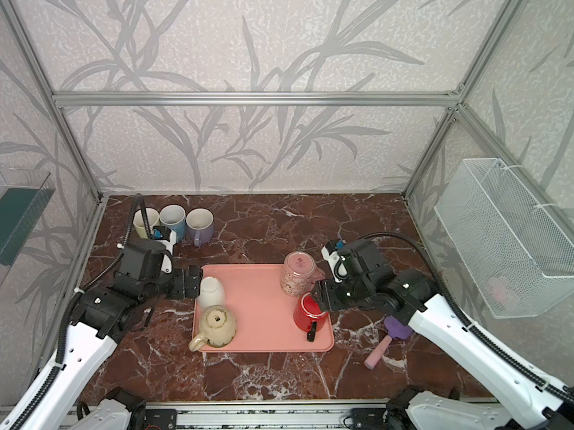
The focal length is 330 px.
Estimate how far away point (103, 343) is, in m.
0.46
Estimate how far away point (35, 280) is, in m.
0.92
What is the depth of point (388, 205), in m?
1.21
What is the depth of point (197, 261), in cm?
105.7
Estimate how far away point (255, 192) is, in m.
1.27
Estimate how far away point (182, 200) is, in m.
1.23
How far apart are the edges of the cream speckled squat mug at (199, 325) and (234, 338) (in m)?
0.09
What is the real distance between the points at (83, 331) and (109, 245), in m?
0.67
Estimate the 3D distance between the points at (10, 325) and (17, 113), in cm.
54.5
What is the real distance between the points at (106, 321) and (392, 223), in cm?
101.5
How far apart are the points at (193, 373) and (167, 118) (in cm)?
75.1
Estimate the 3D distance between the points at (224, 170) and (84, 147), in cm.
48.5
